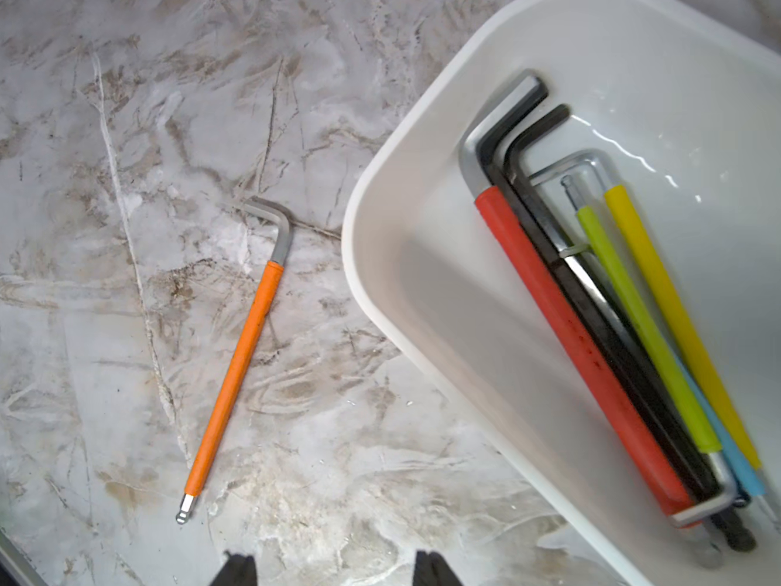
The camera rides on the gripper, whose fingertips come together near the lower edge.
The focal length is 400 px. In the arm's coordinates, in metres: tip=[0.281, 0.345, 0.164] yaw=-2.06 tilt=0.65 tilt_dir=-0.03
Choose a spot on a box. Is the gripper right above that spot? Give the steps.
Box: at (366, 272)
Going straight down, the gripper lands at: (420, 469)
Gap right in the picture ≈ -0.016 m
Gap up in the picture ≈ 0.094 m
Picture right, in the arm's axes = (cos(yaw), sin(yaw)) = (cos(-2.06), sin(-2.06)) = (-0.470, -0.883)
Picture up, in the arm's axes = (-sin(yaw), cos(yaw)) = (0.883, -0.470)
Move = gap right · picture right + gap up · picture up = -0.016 · (-0.470, -0.883) + 0.094 · (0.883, -0.470) = (0.091, -0.030) m
Target = tip + move = (0.281, 0.345) + (0.091, -0.030) = (0.372, 0.315) m
Distance to move = √(0.091² + (-0.030)²) = 0.096 m
Lined up (within 0.02 m)? 0.096 ≥ 0.02, so no
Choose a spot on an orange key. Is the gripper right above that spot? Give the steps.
Orange key: at (236, 371)
Going straight down, the gripper lands at: (420, 469)
Gap right in the picture ≈ -0.119 m
Gap up in the picture ≈ 0.055 m
Picture right, in the arm's axes = (cos(yaw), sin(yaw)) = (cos(-2.06), sin(-2.06)) = (-0.470, -0.883)
Picture up, in the arm's axes = (-sin(yaw), cos(yaw)) = (0.883, -0.470)
Move = gap right · picture right + gap up · picture up = -0.119 · (-0.470, -0.883) + 0.055 · (0.883, -0.470) = (0.104, 0.079) m
Target = tip + move = (0.281, 0.345) + (0.104, 0.079) = (0.385, 0.424) m
Distance to move = √(0.104² + 0.079²) = 0.131 m
Lined up (within 0.02 m)? 0.131 ≥ 0.02, so no
